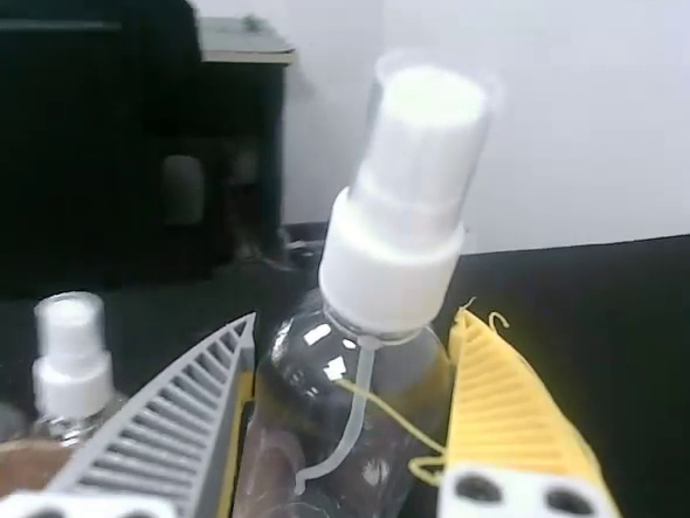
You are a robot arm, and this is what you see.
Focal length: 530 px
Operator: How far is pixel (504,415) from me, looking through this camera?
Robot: approximately 9.5 cm
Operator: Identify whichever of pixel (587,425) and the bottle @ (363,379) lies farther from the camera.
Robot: pixel (587,425)
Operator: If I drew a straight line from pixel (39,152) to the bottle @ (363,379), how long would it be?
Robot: approximately 63.0 cm
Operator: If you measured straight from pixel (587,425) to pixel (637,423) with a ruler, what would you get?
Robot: approximately 3.6 cm
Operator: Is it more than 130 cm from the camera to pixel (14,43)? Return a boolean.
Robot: false
